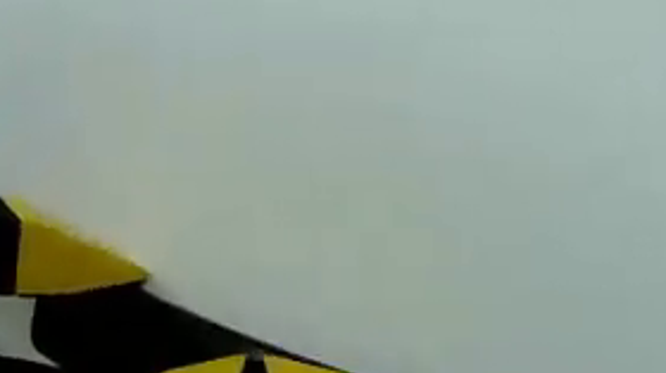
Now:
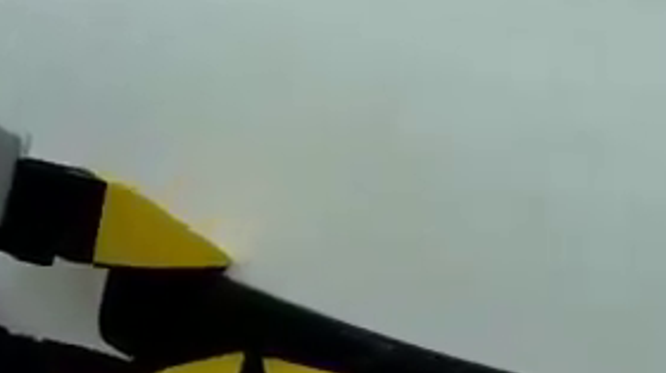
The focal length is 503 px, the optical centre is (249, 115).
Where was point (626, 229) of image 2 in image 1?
[549, 242]
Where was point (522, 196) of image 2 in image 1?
[440, 210]
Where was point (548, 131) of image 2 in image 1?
[467, 146]
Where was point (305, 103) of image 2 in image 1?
[225, 119]
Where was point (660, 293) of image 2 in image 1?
[584, 304]
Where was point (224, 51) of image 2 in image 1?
[146, 66]
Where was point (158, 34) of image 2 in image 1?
[83, 49]
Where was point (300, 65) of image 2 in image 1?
[219, 80]
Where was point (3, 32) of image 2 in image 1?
out of view
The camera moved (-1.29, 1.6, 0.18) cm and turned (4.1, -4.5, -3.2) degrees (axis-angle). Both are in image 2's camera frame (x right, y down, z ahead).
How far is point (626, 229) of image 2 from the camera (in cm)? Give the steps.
Match in image 1: (549, 242)
Lens distortion: too large to triangulate
Depth ≈ 10.1 cm
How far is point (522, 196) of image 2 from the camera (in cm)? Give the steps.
Match in image 1: (440, 210)
Lens distortion: too large to triangulate
Depth ≈ 11.7 cm
